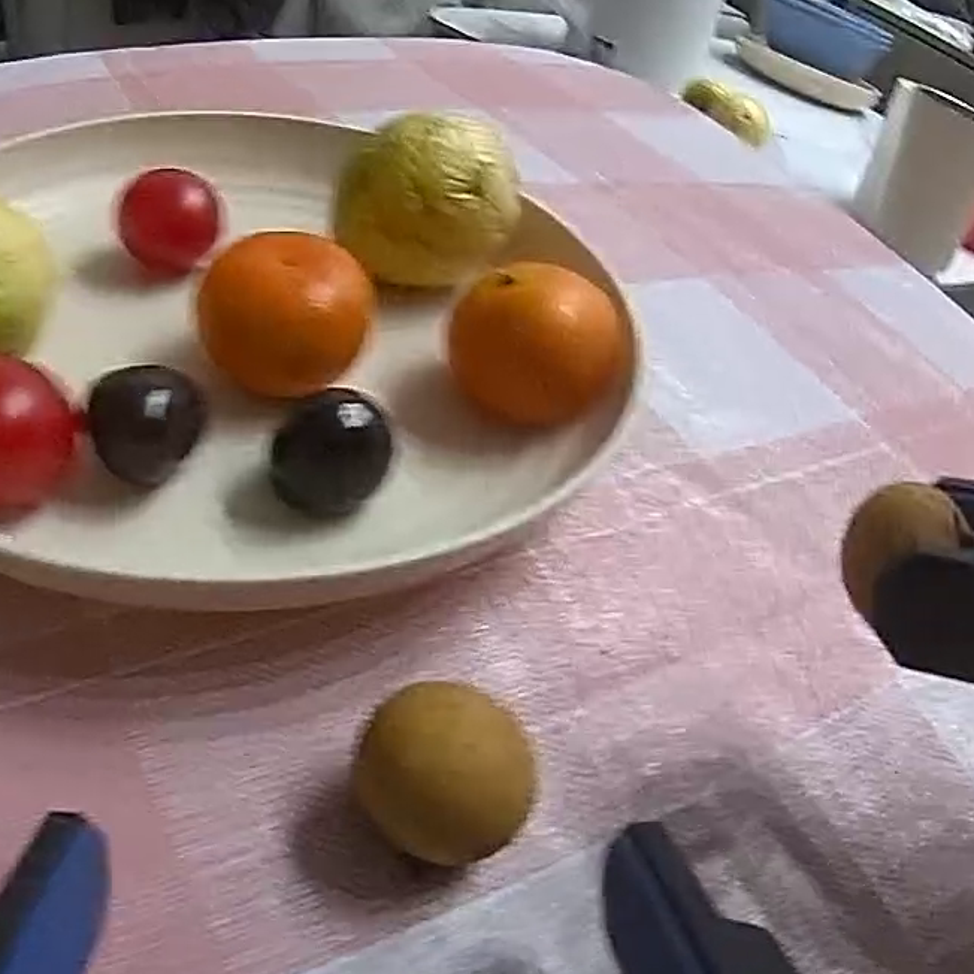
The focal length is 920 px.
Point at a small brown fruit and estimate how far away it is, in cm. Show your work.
Position in the image: (444, 771)
Opposite edges: (363, 726), (527, 822)
Size in pixels = √((527 - 363)² + (822 - 726)²) = 190 px
True size ≈ 2.8 cm
Distance from the camera = focal length × true size / size in pixels = 920 × 2.8 / 190 = 13.6 cm
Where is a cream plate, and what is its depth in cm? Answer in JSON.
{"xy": [475, 486], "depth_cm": 19.7}
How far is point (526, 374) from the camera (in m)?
0.19
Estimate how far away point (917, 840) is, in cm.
15.3
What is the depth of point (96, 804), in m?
0.14
